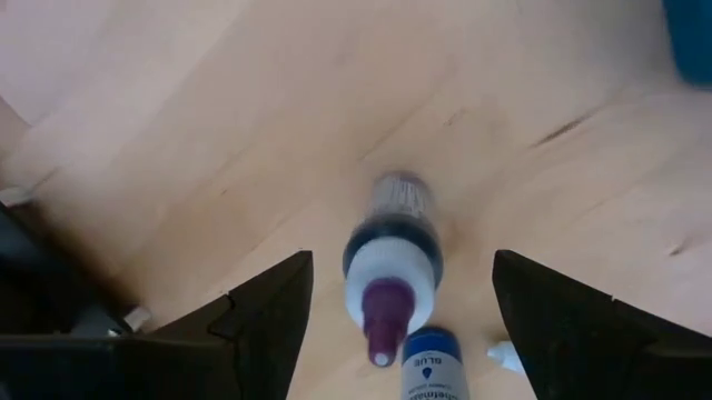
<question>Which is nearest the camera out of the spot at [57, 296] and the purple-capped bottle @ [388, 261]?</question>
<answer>purple-capped bottle @ [388, 261]</answer>
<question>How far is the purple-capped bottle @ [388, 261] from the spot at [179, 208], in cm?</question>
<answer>16.4</answer>
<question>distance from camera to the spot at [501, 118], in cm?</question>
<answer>17.5</answer>
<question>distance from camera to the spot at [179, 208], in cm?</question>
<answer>22.2</answer>
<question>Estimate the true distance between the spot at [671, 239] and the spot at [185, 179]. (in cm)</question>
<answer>27.0</answer>
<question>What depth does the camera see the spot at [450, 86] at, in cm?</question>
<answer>17.5</answer>
